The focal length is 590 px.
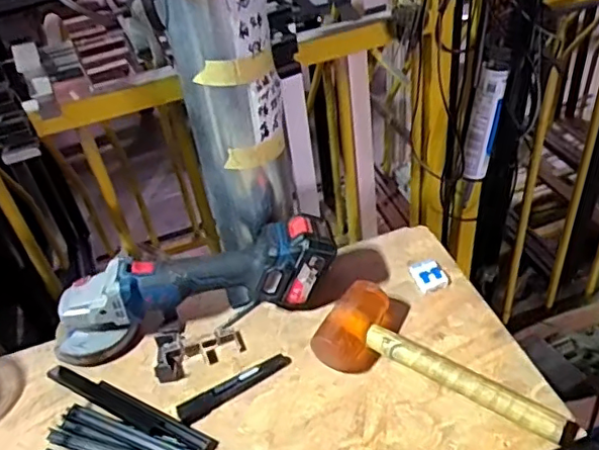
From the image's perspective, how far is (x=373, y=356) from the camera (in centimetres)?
73.9

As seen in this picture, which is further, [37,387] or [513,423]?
[37,387]

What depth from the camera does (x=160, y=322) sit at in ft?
2.651

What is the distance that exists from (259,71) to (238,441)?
1.387 feet

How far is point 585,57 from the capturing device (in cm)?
213.2

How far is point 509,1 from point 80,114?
0.670 metres

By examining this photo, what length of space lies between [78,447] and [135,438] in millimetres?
70

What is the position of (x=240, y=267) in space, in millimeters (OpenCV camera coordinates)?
(-78, 56, 795)

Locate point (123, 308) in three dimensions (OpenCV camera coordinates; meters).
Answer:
(-0.224, 0.106, 0.766)

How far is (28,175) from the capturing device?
5.359ft

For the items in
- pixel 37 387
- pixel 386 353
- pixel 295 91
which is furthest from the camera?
pixel 295 91

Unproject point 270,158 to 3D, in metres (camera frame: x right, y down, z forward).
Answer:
(-0.037, -0.086, 0.761)

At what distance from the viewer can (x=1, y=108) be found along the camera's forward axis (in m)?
0.780

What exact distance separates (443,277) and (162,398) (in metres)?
0.400

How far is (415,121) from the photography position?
1084 millimetres

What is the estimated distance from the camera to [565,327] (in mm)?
1657

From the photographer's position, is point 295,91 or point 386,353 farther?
point 295,91

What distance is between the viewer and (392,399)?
2.288 ft

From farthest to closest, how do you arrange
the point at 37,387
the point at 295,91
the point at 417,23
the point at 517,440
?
1. the point at 295,91
2. the point at 417,23
3. the point at 37,387
4. the point at 517,440

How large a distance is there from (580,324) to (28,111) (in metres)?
1.501

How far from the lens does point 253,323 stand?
0.804 metres

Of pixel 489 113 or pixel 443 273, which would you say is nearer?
pixel 443 273

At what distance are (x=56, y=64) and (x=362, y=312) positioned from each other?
0.496m
